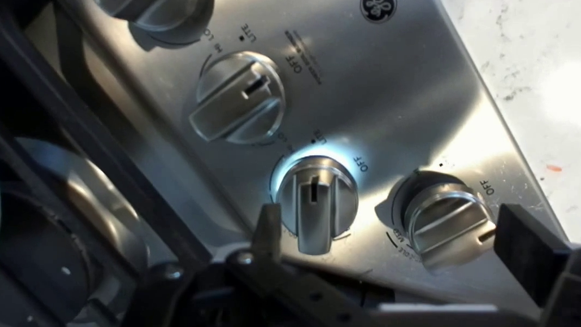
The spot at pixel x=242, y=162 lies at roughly 22.3 cm from the camera.
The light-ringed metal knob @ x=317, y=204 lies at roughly 18.6 cm from the camera.
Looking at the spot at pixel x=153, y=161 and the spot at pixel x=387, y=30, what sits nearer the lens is the spot at pixel x=387, y=30.
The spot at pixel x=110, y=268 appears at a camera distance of 22.3 cm.
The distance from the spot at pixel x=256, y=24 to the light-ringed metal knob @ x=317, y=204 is 9.2 cm.
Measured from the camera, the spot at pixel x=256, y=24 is 19.7 cm away.
